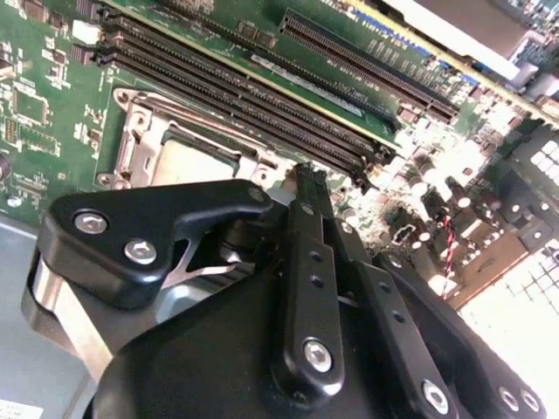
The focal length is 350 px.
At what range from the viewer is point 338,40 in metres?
0.146

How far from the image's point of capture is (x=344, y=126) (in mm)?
170

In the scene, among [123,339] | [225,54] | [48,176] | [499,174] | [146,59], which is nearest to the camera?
[123,339]

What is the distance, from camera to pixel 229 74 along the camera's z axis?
0.162m

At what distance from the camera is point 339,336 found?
70 mm

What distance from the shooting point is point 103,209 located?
0.077 meters

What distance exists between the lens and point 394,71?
15.3cm

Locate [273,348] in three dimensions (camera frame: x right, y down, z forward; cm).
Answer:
(-0.1, 2.7, 6.6)

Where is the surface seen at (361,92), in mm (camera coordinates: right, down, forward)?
(39, -55, 164)

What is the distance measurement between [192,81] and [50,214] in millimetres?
115

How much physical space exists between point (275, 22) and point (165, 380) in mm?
145

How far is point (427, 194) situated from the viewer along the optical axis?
0.194 m

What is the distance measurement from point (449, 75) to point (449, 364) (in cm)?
12.6

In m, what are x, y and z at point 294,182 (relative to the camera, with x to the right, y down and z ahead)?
(0.007, -0.010, 0.147)

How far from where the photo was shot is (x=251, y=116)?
17.2 cm

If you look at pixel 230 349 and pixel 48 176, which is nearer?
pixel 230 349

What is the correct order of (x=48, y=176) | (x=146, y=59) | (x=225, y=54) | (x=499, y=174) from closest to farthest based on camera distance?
(x=225, y=54)
(x=146, y=59)
(x=499, y=174)
(x=48, y=176)

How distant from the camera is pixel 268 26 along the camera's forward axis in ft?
0.495

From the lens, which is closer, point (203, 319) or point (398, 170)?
point (203, 319)

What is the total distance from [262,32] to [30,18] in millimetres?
107

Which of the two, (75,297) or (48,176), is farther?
(48,176)

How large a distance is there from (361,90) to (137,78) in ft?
0.357

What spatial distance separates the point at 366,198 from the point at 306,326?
0.141m
